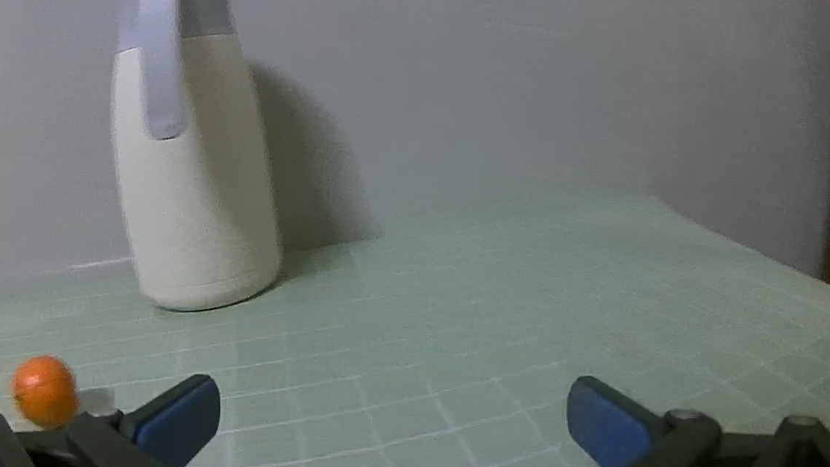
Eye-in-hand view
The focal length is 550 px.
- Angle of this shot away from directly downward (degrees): 72
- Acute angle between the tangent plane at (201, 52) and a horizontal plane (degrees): 80
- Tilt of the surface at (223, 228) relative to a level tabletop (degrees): 89
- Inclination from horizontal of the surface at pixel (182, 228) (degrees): 89
